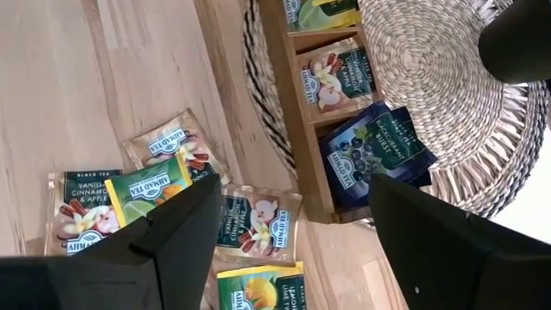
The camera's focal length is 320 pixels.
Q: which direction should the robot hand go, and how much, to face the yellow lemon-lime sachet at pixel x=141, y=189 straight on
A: left: 11.8 centimeters, then down: 8.3 centimeters
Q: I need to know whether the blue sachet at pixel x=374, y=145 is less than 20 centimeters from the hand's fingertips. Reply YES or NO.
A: YES
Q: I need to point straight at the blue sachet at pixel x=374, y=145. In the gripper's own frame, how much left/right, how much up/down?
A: right: 7.2 centimeters, then down: 4.6 centimeters
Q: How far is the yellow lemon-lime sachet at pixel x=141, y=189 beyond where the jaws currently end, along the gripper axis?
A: ~13.6 centimeters
